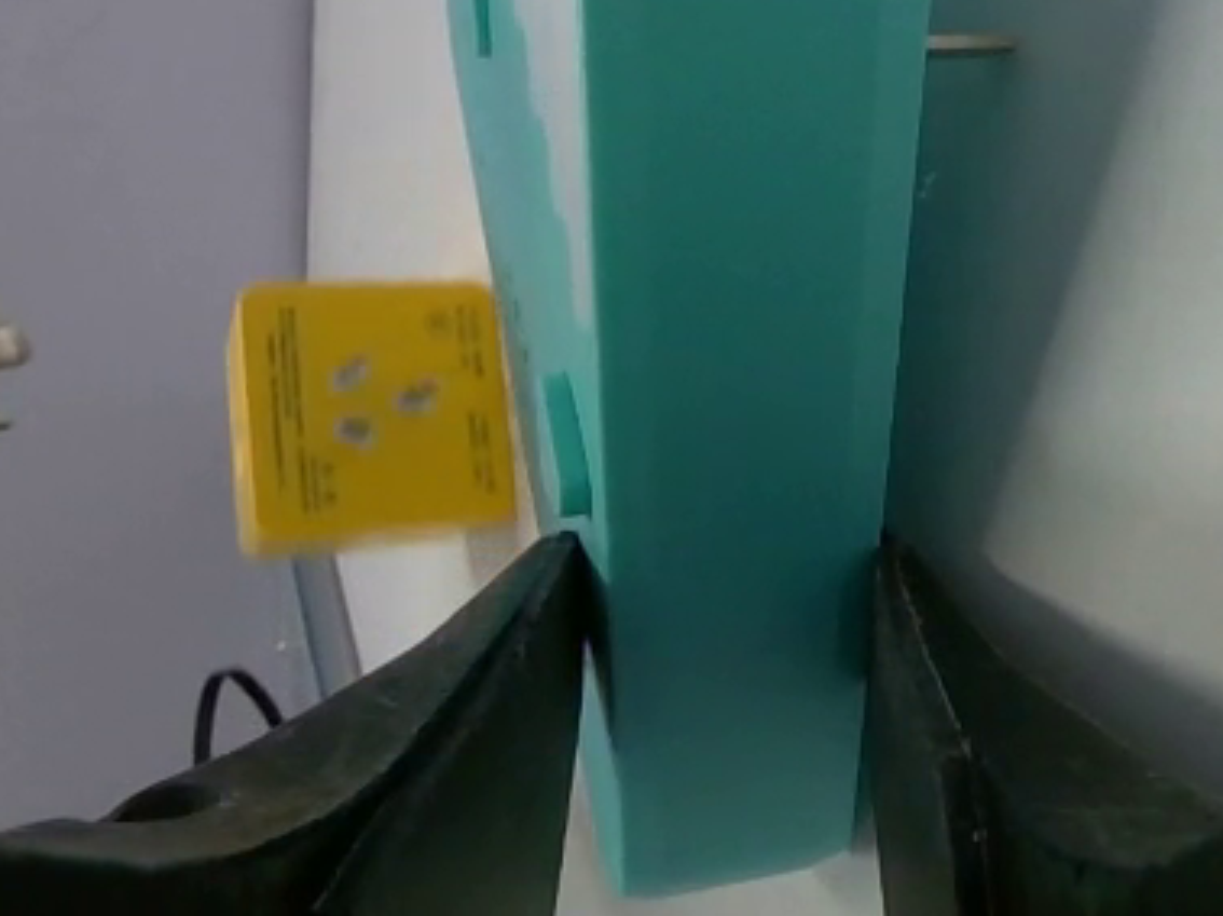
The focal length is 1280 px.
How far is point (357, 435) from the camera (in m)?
0.29
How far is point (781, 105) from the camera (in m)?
0.10
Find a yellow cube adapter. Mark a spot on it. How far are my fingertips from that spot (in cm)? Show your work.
Where the fingertips would meet: at (728, 568), depth: about 14.9 cm
Yellow cube adapter: at (370, 409), depth: about 29.3 cm
Ahead = object depth - fingertip depth = 29.3 - 14.9 = 14.4 cm
Right of the fingertips: about -8.8 cm
Down from the fingertips: about -1.9 cm
Total distance = sqrt(ahead^2 + right^2 + down^2) = sqrt(14.4^2 + (-8.8)^2 + (-1.9)^2) = 17.0 cm
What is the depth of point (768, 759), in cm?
14.5
